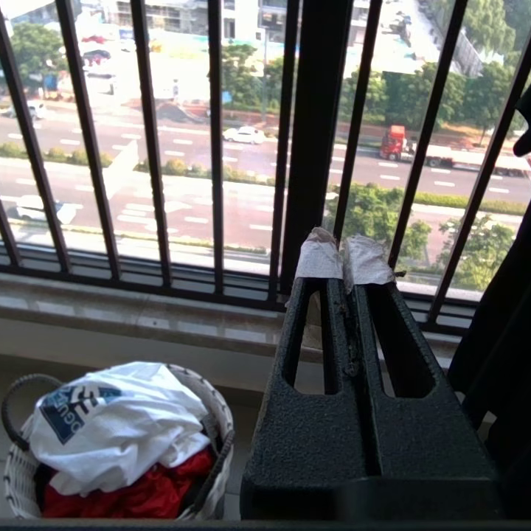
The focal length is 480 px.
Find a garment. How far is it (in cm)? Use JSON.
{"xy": [122, 424], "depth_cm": 76.8}
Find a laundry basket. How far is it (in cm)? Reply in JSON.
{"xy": [22, 471], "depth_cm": 82.8}
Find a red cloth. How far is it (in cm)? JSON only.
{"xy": [136, 498], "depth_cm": 75.0}
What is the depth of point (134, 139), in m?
0.959
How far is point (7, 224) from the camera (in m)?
1.115
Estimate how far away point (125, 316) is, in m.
1.157
